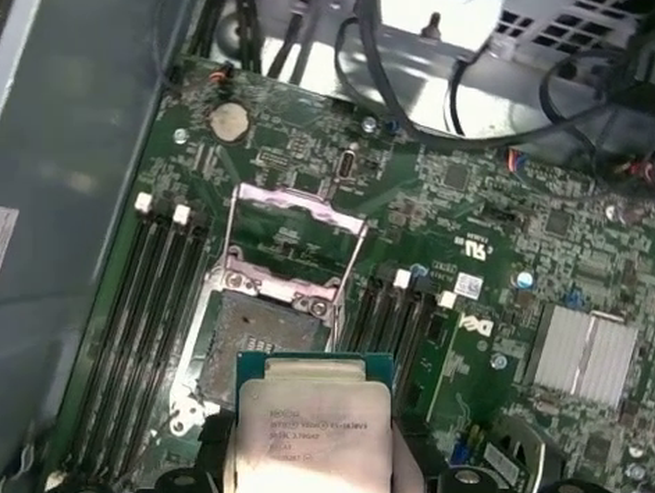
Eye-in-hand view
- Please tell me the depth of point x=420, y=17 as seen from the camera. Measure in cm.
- Around 21.4 centimeters.
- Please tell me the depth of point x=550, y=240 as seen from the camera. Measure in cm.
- Around 29.8 centimeters.
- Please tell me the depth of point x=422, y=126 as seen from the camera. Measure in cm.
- Around 30.6 centimeters.
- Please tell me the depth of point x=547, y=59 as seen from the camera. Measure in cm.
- Around 31.5 centimeters.
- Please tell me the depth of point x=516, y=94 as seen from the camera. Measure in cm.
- Around 31.2 centimeters.
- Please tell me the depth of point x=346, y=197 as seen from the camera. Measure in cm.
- Around 29.3 centimeters.
